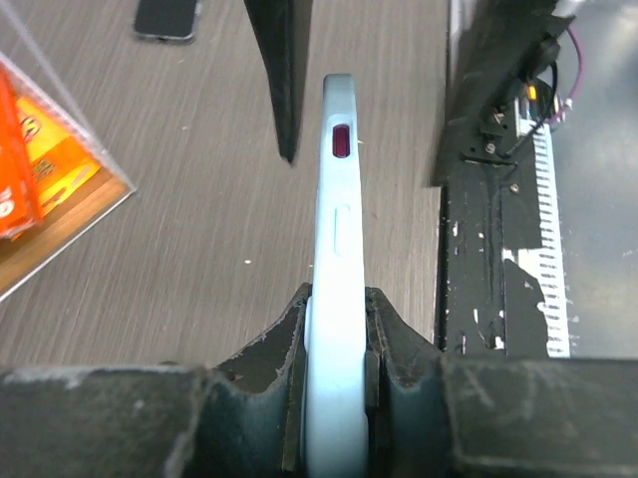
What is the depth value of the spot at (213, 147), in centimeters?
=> approximately 47.9 centimeters
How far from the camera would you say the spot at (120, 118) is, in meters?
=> approximately 0.488 meters
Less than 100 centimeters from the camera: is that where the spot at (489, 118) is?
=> yes
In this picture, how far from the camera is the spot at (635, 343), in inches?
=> approximately 16.3 inches
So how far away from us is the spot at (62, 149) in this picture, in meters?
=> approximately 0.417 meters
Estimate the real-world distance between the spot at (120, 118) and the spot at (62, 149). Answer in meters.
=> approximately 0.089 meters
